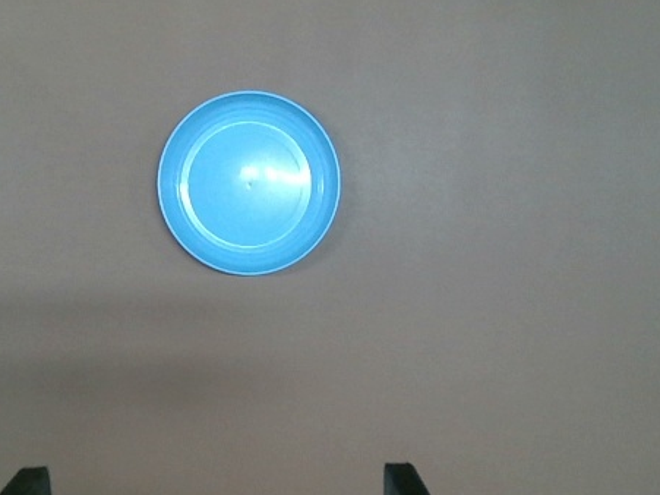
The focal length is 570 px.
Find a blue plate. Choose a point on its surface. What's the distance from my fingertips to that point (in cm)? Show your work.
Where the fingertips would meet: pixel (218, 472), depth ≈ 16.4 cm
Blue plate: pixel (248, 167), depth ≈ 63.3 cm
Forward = object depth − fingertip depth = 63.3 − 16.4 = 46.9 cm
Right of the fingertips ≈ 0.2 cm
Down from the fingertips ≈ -16.9 cm
Distance = √(forward² + right² + down²) = √(46.9² + 0.2² + (-16.9)²) = 49.9 cm
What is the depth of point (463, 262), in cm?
64.3
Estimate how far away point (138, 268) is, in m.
0.65
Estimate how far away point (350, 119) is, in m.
0.63
